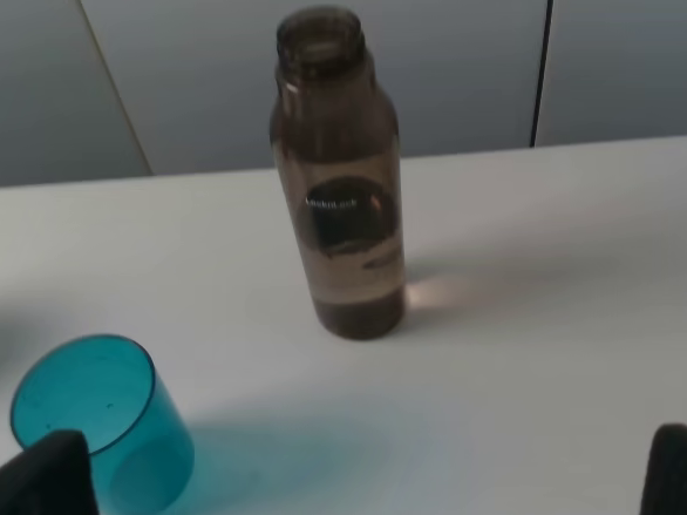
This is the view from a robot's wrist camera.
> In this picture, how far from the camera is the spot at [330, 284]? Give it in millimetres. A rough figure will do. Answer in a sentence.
Its depth is about 416 millimetres.
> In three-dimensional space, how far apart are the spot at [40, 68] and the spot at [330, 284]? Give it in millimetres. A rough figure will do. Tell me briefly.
~425 millimetres
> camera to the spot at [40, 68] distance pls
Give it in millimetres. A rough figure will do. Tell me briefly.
Close to 677 millimetres.
